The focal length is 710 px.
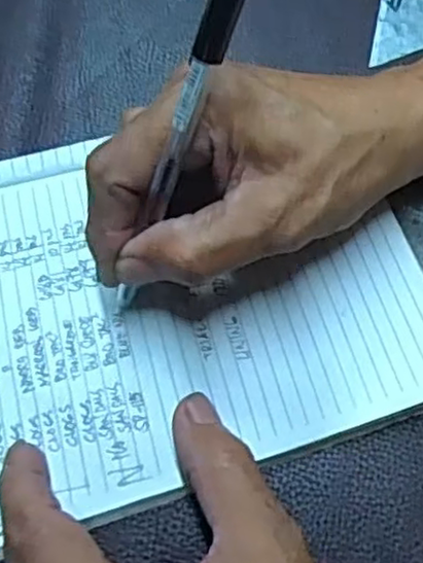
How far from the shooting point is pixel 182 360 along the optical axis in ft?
0.901

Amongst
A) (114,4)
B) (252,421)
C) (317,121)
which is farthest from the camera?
(114,4)

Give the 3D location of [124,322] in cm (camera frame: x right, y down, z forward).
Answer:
(-3.3, 1.5, 28.3)

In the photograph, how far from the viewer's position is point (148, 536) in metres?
0.257

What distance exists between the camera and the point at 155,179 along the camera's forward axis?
238 mm

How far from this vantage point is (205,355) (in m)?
0.274

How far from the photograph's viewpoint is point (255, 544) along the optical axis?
218mm

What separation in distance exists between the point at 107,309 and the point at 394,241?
11.9 centimetres

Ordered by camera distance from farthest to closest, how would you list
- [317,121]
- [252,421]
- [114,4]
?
[114,4] → [252,421] → [317,121]

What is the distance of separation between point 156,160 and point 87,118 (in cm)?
10.8

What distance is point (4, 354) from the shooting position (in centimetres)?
27.7

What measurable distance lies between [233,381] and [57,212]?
4.07 inches

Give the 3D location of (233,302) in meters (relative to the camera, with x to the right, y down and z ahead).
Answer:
(0.009, 0.008, 0.282)

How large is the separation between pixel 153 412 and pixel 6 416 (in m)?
0.052

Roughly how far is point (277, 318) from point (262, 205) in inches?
2.36

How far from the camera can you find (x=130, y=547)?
257mm

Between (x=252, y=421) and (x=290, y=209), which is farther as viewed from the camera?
(x=252, y=421)

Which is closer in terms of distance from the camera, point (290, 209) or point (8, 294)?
point (290, 209)

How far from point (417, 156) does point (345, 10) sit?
13.6cm

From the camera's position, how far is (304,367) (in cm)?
26.8

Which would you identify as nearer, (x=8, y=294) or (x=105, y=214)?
(x=105, y=214)

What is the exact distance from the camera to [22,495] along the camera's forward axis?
23.3cm

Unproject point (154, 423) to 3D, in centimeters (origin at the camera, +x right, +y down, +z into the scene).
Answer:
(-2.0, 5.1, 26.6)
